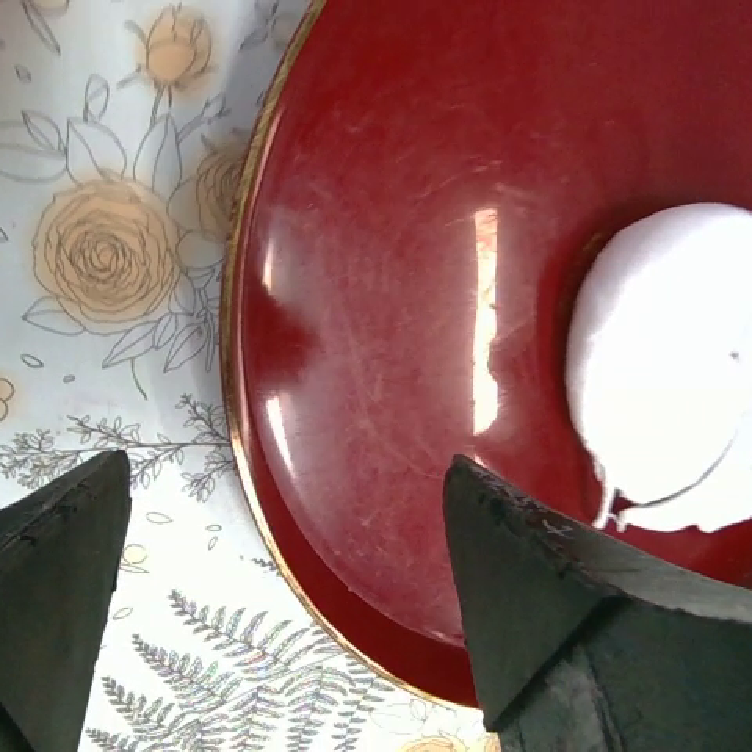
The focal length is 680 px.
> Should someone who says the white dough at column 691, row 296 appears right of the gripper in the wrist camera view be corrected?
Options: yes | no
no
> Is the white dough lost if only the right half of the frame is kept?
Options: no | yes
no
